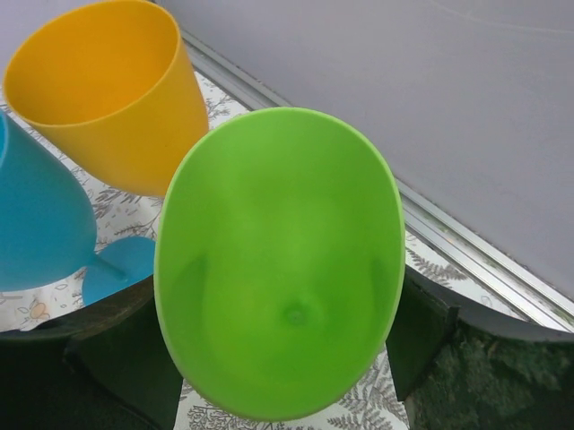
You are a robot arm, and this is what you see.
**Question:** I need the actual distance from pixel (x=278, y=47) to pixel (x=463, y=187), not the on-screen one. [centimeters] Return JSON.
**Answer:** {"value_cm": 21.6}

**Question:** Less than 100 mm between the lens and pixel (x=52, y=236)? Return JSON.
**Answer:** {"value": false}

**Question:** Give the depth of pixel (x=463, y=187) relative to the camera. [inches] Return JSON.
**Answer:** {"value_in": 11.0}

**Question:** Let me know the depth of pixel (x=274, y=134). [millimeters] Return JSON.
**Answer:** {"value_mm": 109}

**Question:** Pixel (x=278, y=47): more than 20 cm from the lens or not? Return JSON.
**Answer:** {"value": true}

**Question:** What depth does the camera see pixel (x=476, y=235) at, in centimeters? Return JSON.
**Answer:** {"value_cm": 29.6}

